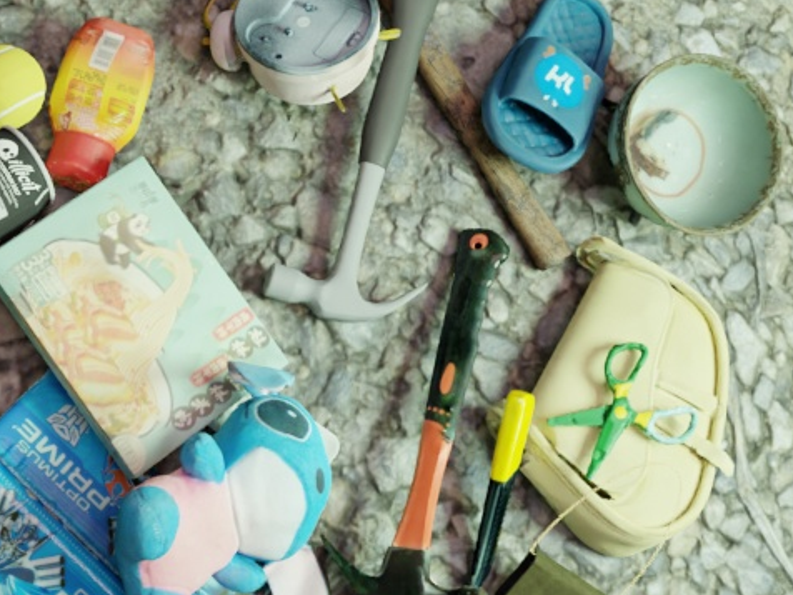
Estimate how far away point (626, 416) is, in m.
1.226
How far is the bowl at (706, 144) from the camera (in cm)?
135.3
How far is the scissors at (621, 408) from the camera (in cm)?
121.9
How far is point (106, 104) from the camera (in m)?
1.167
